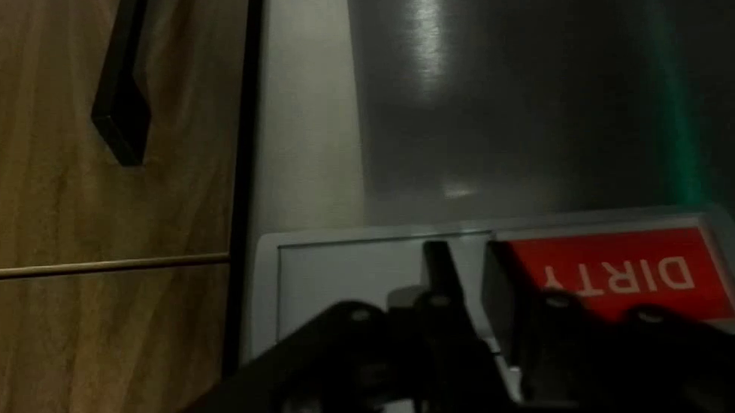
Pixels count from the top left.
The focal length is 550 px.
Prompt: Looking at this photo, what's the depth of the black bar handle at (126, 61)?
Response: 25.2 centimetres

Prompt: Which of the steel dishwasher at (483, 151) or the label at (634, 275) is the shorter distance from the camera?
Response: The label

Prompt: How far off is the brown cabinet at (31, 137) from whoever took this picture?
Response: 27.2 centimetres

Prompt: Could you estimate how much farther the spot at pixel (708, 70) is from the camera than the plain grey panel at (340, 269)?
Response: 5.2 centimetres

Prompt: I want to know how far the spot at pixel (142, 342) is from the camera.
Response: 21.5 centimetres

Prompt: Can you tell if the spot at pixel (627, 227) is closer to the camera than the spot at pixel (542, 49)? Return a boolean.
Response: True

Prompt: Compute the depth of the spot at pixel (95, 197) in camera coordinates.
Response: 25.2 centimetres

